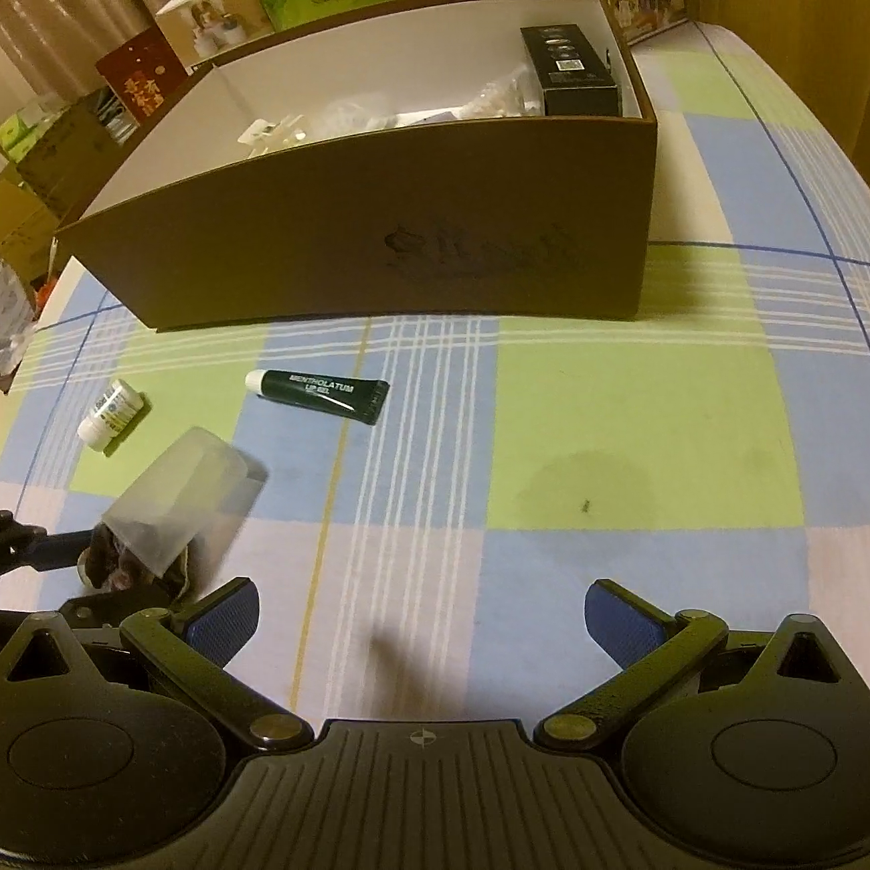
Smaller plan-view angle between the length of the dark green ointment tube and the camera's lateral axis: 12 deg
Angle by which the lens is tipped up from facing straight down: 30 deg
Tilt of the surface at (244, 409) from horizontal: 0 deg
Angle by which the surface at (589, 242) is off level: 88 deg
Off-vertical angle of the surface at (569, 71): 86 deg
